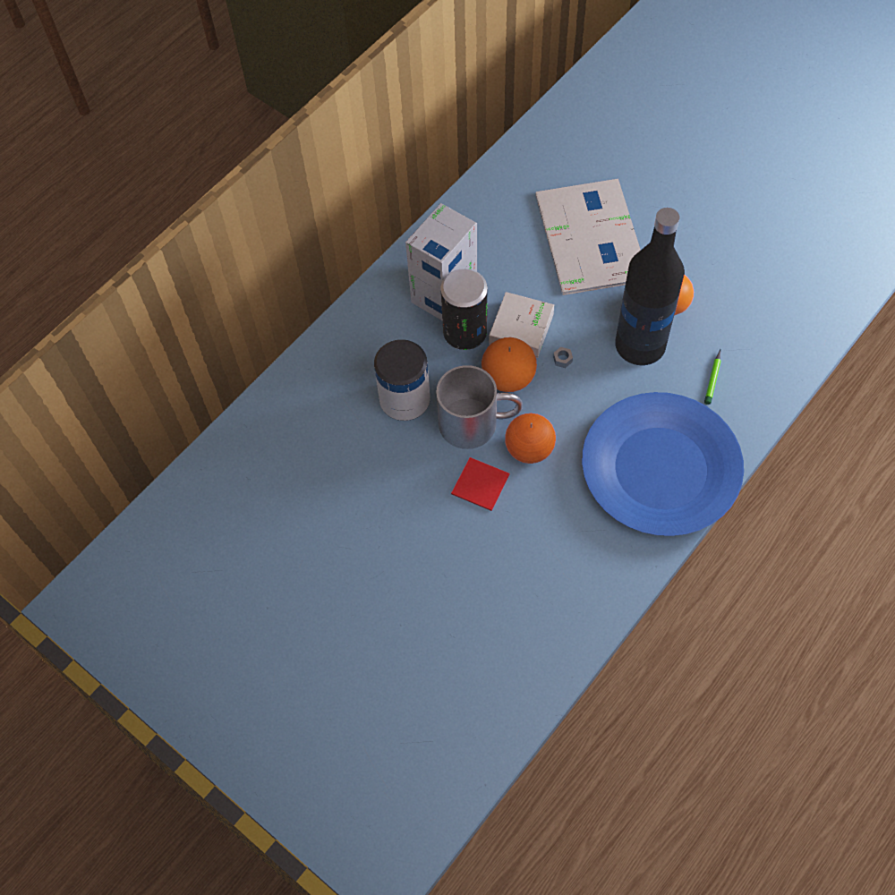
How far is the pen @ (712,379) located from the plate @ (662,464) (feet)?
0.5 ft.
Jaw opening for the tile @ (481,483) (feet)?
0.2 ft.
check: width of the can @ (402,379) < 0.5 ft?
Yes.
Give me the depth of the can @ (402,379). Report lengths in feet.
5.4 ft.
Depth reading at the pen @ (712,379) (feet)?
5.8 ft.
